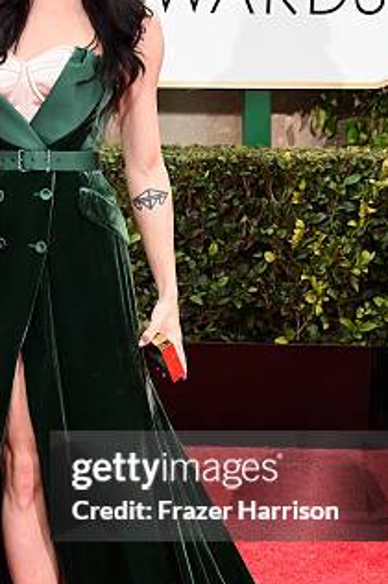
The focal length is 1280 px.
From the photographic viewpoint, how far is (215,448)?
491 cm

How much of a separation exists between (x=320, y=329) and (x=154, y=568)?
103 inches

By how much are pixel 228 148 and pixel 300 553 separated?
6.02 feet

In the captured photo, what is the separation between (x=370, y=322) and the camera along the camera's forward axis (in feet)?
16.3

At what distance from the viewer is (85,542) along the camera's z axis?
2.51m

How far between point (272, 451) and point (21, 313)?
263 cm

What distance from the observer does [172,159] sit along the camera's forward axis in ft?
16.0

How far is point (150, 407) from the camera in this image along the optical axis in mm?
2552

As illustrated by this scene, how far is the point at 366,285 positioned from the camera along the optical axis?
16.4 ft

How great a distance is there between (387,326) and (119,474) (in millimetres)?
2640

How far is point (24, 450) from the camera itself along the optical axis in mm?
2452

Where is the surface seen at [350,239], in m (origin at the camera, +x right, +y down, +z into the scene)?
(0.59, -0.20, 4.92)

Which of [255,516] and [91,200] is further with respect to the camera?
[255,516]

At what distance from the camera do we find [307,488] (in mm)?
4488

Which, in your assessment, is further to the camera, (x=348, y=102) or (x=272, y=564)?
(x=348, y=102)

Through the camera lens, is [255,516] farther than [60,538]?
Yes

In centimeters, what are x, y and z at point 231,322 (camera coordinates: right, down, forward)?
(15, 12, 503)

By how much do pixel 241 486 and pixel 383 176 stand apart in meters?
1.35

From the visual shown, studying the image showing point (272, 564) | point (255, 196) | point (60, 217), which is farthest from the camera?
point (255, 196)

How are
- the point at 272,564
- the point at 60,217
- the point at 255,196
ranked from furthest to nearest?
1. the point at 255,196
2. the point at 272,564
3. the point at 60,217

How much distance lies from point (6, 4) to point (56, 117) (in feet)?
0.77

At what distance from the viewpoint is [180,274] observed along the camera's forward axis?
195 inches

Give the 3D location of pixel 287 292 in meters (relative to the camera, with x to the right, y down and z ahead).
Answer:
(0.36, 0.00, 4.95)
